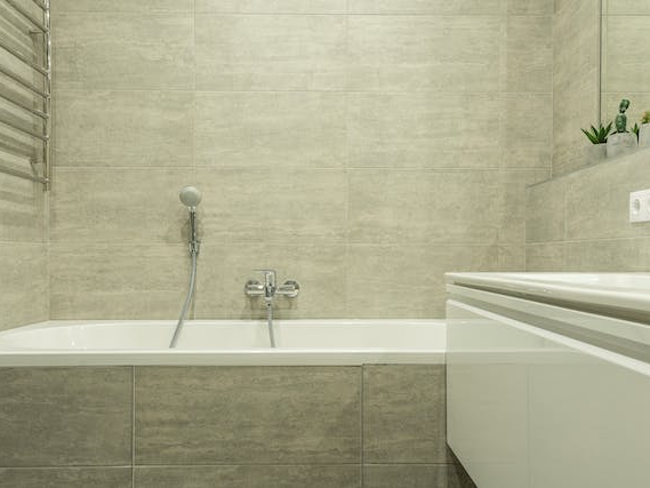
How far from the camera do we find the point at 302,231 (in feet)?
8.07

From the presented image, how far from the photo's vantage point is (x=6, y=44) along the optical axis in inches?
78.8

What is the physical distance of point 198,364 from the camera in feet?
5.11

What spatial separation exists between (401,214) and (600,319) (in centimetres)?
177

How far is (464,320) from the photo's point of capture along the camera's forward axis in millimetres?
1377

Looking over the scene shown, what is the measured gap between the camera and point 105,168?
243cm

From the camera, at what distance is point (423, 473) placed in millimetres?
1592

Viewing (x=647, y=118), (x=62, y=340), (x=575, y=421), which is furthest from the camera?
(x=62, y=340)

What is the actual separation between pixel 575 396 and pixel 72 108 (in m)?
2.30

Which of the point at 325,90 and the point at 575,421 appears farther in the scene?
the point at 325,90

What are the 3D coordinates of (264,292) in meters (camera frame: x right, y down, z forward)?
(-0.25, 0.20, 2.37)

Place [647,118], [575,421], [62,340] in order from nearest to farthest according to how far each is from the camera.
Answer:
[575,421]
[647,118]
[62,340]

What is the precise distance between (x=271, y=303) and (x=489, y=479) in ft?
4.35

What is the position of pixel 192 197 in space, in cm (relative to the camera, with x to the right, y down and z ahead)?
(-53, -19, 229)

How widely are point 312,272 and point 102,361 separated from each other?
1.09 meters

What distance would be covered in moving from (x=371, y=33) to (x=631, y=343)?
2.08 m

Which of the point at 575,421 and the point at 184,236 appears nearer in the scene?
the point at 575,421

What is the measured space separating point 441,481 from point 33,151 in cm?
195

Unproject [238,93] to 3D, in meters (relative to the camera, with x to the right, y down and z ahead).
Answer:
(-0.37, -0.64, 2.45)

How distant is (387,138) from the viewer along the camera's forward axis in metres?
2.47

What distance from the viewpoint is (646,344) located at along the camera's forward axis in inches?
24.7

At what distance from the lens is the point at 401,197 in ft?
8.13
